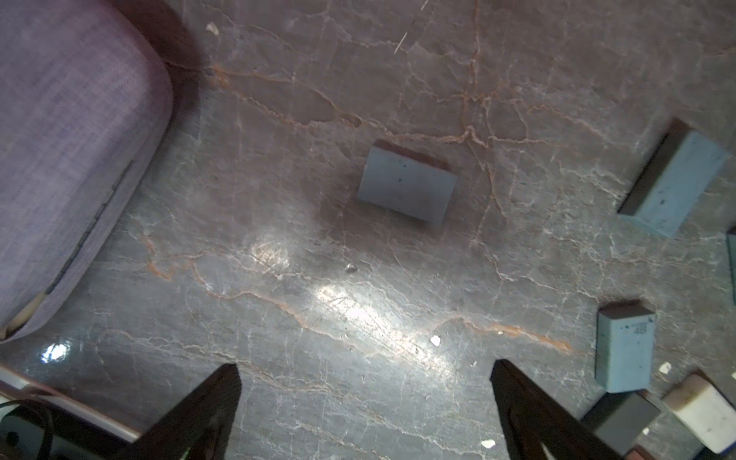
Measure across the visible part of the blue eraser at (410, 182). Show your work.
Physical size ≈ 4.4 cm
Edge pixels: (364, 168), (450, 195)
Size in the image = √((450 - 364)² + (195 - 168)²) = 90 px
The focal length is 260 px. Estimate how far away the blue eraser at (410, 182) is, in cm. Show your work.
Depth = focal length × physical size / size in the image = 260 × 4.4 / 90 = 12.7 cm
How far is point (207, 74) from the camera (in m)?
0.12
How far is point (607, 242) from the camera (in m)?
0.14
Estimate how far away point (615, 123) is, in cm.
13.0
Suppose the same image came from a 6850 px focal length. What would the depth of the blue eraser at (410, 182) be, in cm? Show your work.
Depth = focal length × physical size / size in the image = 6850 × 4.4 / 90 = 334.9 cm
